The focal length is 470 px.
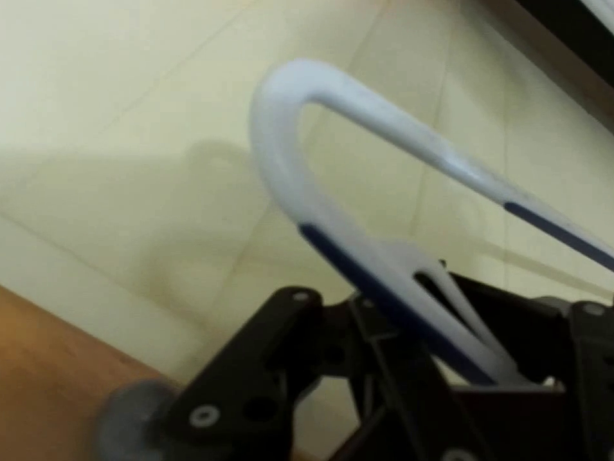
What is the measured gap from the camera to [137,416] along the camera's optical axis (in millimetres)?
105

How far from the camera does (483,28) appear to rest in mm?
619

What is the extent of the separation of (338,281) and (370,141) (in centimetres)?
13.3

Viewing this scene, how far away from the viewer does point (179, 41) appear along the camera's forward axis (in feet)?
0.966

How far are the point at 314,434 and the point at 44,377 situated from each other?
10.9 cm

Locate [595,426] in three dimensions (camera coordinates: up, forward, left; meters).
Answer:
(-0.031, 0.071, -0.046)

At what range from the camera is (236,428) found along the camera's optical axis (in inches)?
3.33

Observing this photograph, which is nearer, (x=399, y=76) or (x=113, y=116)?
(x=113, y=116)

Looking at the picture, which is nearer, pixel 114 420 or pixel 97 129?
pixel 114 420

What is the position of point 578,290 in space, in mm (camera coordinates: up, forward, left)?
(-51, 387, -231)

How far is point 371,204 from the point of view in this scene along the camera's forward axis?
306 millimetres

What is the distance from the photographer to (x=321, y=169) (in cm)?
30.0

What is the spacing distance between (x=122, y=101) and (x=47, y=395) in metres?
0.164

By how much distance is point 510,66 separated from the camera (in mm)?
597

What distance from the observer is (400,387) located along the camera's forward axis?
0.085 meters

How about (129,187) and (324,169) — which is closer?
(129,187)

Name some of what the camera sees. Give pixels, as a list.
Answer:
- white clothes hanger (361, 255)
